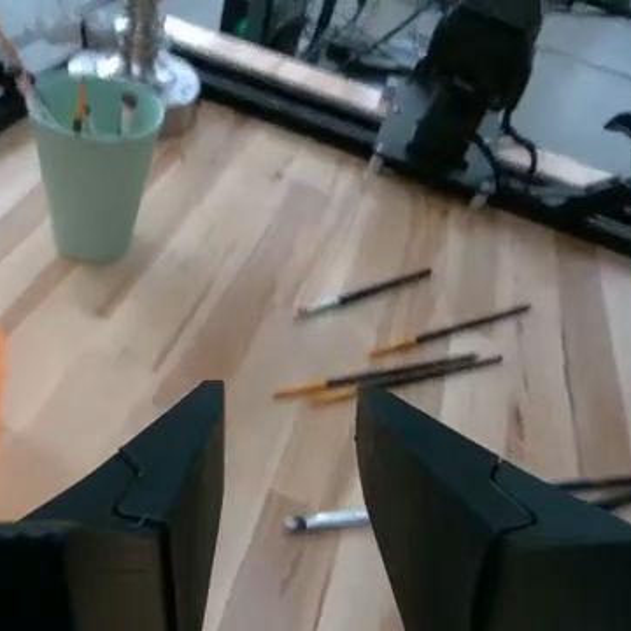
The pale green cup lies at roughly 33.8 centimetres from the camera.
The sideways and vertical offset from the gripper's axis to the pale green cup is 9.9 centimetres left and 3.1 centimetres up.
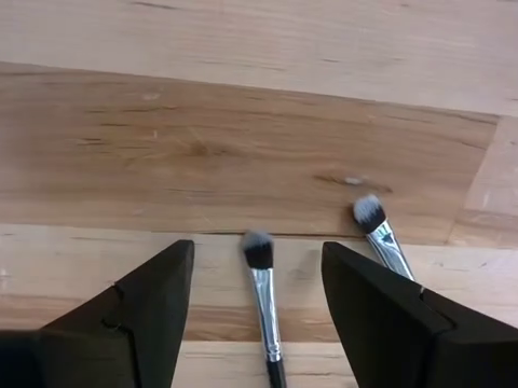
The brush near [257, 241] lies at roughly 10.0 centimetres from the camera.
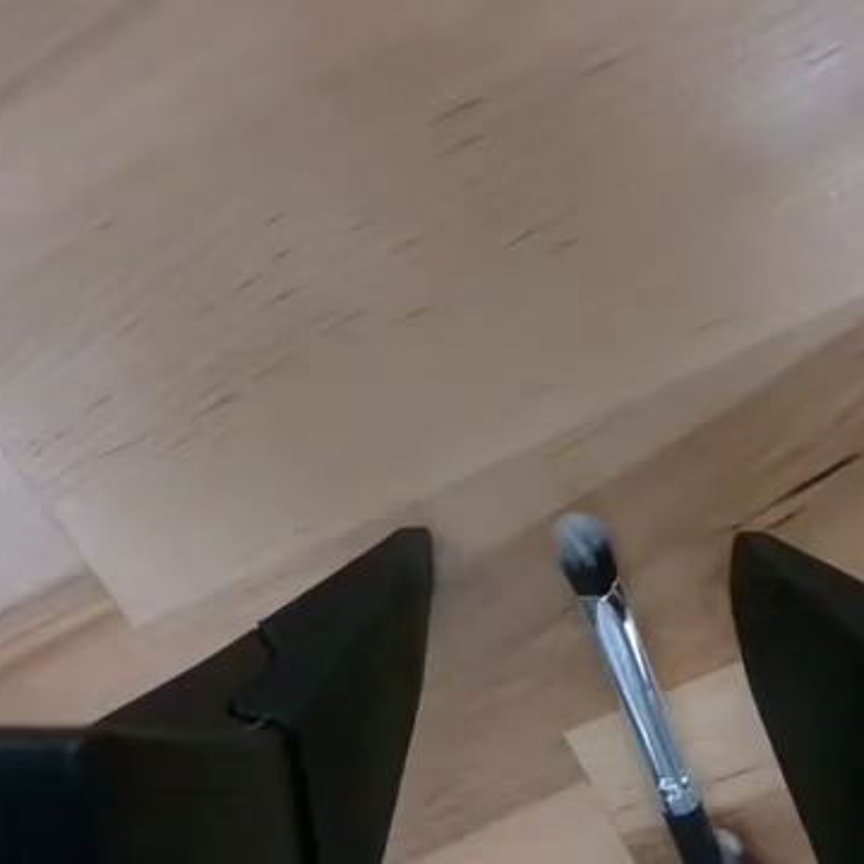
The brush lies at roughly 10.0 centimetres from the camera.
